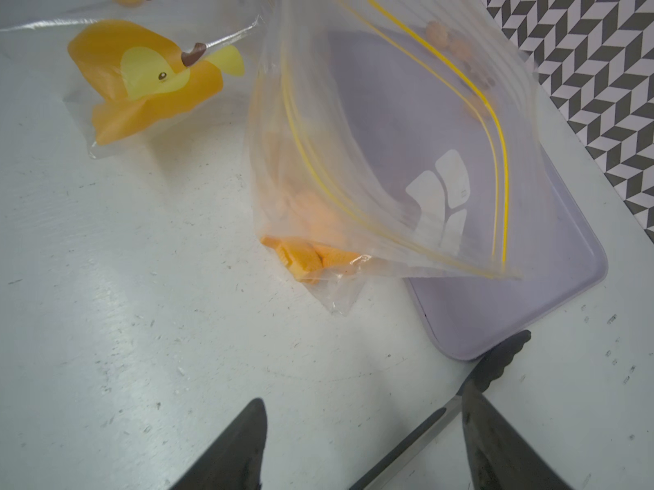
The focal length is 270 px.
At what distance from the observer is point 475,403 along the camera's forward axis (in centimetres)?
7.8

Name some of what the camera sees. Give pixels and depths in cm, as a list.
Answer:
- chick-print bag (148, 81): 22.6 cm

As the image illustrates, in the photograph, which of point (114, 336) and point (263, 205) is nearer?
point (114, 336)

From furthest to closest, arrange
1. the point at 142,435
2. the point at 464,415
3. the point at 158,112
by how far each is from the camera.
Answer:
the point at 158,112 → the point at 142,435 → the point at 464,415

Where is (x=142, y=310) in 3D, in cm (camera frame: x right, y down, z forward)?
(-14.1, 4.7, 21.4)

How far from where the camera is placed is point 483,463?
71mm

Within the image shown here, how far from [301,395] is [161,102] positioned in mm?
240

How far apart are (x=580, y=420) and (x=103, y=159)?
51.3 cm

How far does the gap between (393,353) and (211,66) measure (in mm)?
274

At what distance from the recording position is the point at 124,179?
244 mm

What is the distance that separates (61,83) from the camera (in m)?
0.261

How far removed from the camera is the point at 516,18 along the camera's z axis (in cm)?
46.4

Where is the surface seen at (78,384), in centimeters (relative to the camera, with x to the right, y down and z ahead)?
(-16.9, 8.9, 19.0)

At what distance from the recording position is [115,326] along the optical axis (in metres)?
0.206

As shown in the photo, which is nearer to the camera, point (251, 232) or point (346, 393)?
point (346, 393)

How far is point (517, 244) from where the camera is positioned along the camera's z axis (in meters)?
0.332

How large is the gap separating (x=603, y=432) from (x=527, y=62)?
511 millimetres

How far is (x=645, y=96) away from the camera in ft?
1.186
